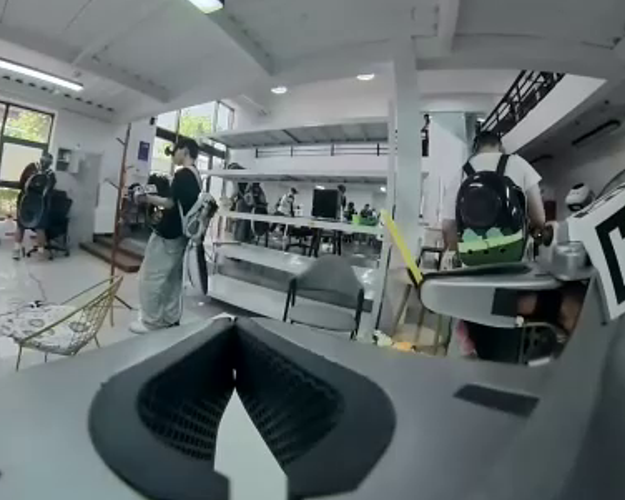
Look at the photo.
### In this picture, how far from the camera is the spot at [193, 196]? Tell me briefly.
Measured from the camera, the spot at [193, 196] is 1639 mm away.

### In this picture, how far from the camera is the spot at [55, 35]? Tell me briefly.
Measured from the camera, the spot at [55, 35] is 1147 mm away.

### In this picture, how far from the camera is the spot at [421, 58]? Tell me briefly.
Measured from the camera, the spot at [421, 58] is 2117 mm away.

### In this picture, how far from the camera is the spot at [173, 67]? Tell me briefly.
Measured from the camera, the spot at [173, 67] is 2423 mm away.

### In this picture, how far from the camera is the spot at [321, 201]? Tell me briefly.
Measured from the camera, the spot at [321, 201] is 4301 mm away.

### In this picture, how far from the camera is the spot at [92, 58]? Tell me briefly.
Measured from the camera, the spot at [92, 58] is 1757 mm away.

